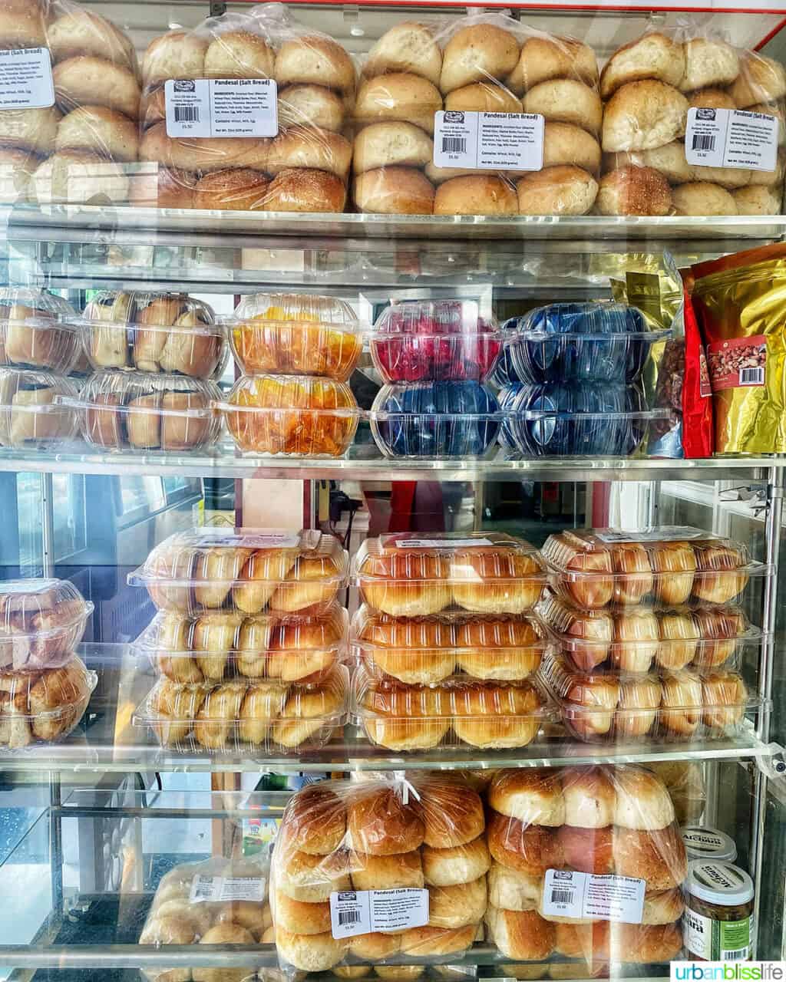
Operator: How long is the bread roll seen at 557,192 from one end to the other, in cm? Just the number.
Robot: 7.2
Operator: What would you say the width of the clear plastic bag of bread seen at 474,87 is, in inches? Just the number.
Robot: 8.8
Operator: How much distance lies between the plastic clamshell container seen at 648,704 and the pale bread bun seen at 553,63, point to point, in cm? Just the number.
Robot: 59.9
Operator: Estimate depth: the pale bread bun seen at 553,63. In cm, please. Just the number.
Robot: 83.1
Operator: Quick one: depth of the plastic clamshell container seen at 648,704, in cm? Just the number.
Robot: 86.1
